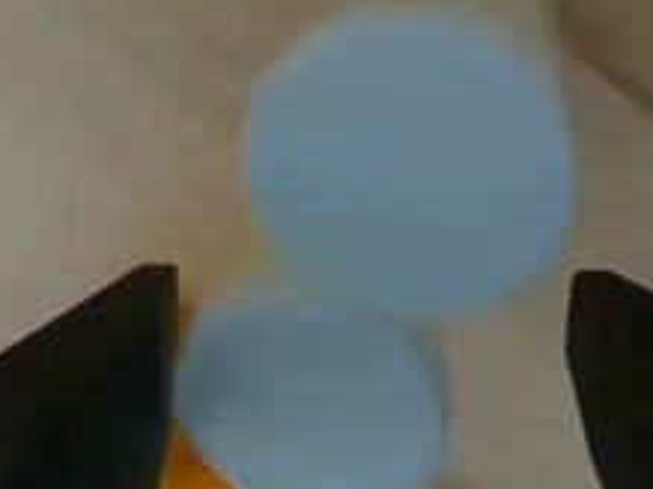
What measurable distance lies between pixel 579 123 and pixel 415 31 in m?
0.075

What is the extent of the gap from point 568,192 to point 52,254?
120 mm

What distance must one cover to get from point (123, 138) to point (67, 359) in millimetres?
86

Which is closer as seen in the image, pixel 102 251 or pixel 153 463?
pixel 153 463

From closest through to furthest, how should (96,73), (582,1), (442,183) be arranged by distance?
(442,183)
(582,1)
(96,73)

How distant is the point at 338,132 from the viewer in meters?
0.081

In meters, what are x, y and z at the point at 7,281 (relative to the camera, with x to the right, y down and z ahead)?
(-0.061, 0.007, 0.184)

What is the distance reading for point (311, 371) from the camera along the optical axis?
0.096 meters

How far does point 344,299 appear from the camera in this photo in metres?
0.091

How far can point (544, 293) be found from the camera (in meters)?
0.160

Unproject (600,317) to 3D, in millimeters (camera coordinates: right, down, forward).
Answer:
(27, 7, 99)

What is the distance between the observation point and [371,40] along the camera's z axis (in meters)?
0.076

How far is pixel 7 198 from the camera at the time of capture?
0.569ft

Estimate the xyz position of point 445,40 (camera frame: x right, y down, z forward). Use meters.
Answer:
(0.009, -0.016, 0.075)

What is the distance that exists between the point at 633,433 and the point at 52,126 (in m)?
0.110

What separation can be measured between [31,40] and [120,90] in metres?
0.017

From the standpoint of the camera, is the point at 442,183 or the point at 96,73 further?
the point at 96,73

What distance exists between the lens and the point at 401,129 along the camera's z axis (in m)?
0.079

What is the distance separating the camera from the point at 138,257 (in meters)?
0.174

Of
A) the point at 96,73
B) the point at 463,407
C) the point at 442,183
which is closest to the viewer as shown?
the point at 442,183

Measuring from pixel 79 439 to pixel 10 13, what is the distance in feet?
0.331

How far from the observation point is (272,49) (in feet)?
0.483
